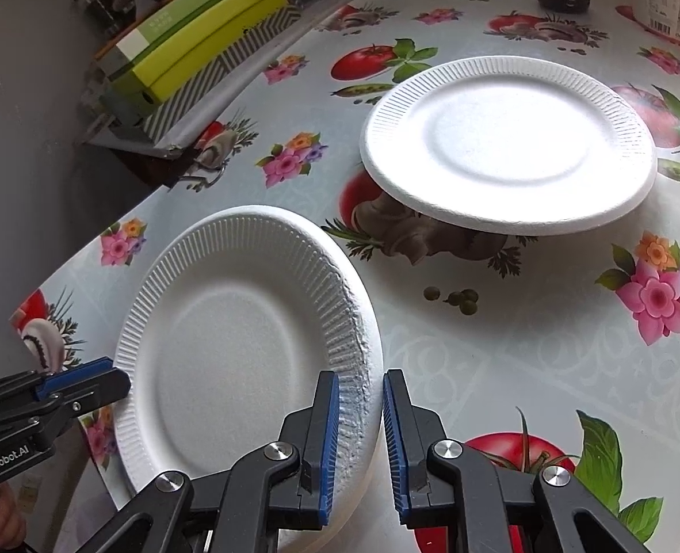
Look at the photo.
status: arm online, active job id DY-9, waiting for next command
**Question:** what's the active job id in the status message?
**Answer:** the active job id is DY-9.

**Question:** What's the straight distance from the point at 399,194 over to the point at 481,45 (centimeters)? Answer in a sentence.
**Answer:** Taking depth into account, the point at 399,194 and the point at 481,45 are 21.1 centimetres apart.

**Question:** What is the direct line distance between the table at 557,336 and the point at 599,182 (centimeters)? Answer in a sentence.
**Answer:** The segment joining the table at 557,336 and the point at 599,182 has a length of 8.1 centimetres.

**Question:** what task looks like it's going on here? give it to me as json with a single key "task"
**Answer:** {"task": "handling white disposable plates with grippers"}

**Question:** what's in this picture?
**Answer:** black gripper jaws are at the edge of a tilted white plate, with more white plates stacked on a table covered in a flower and vegetable print.

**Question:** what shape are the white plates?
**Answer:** round, with ridged rims

